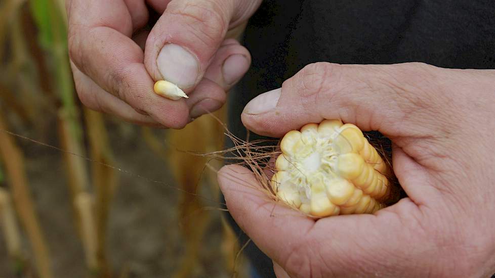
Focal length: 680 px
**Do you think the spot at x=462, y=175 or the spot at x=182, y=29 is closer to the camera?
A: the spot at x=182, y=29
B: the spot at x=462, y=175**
B

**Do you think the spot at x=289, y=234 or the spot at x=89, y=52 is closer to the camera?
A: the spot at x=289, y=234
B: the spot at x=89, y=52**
A

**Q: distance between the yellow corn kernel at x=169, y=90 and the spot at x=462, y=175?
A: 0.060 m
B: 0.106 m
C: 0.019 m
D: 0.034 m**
B

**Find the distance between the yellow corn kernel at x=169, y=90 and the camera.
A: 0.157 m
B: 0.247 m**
B

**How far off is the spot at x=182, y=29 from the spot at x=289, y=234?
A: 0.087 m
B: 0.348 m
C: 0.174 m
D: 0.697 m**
A

